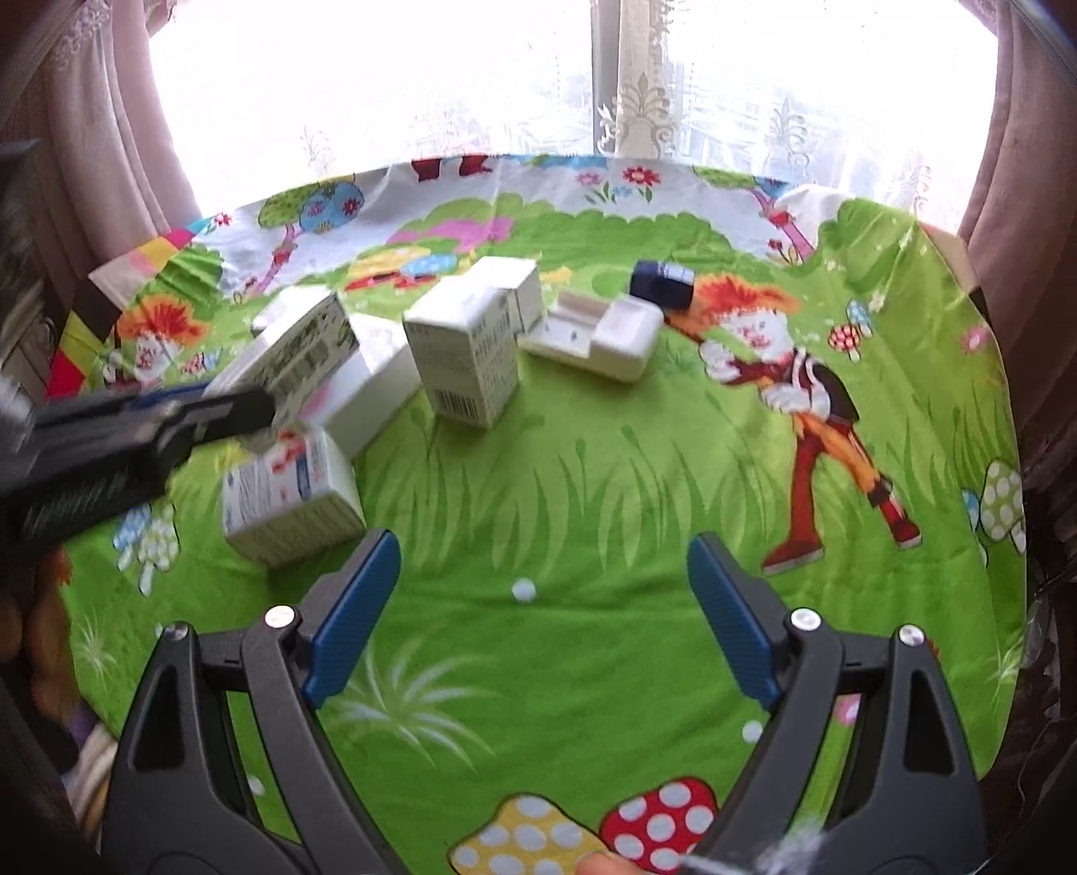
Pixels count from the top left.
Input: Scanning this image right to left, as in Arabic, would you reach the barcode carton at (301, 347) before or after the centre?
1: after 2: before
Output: 1
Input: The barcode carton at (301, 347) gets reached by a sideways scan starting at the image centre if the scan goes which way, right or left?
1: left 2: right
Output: 1
